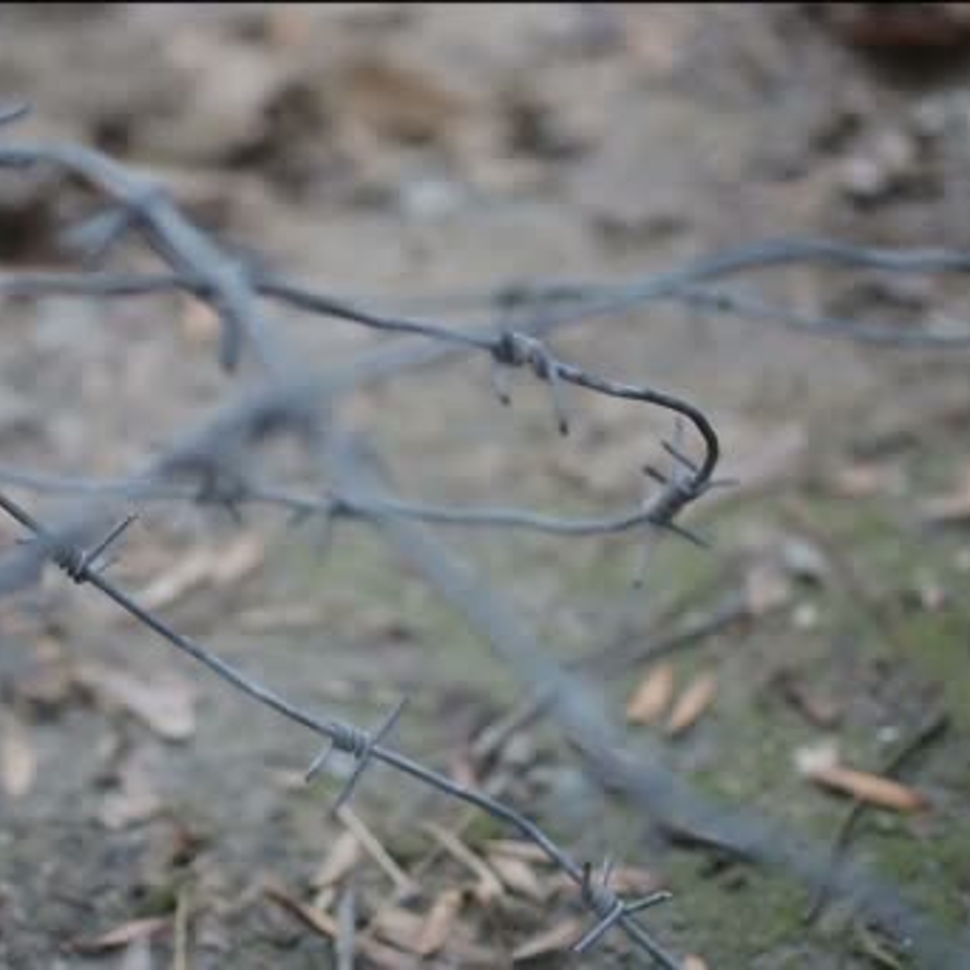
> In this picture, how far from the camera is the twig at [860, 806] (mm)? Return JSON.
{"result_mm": 584}
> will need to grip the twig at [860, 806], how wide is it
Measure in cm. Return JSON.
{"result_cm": 0.4}
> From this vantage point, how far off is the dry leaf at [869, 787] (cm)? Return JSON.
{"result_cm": 58.7}
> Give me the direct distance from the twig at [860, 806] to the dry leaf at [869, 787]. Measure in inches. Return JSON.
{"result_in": 0.3}
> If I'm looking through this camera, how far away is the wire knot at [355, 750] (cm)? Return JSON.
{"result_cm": 46.9}
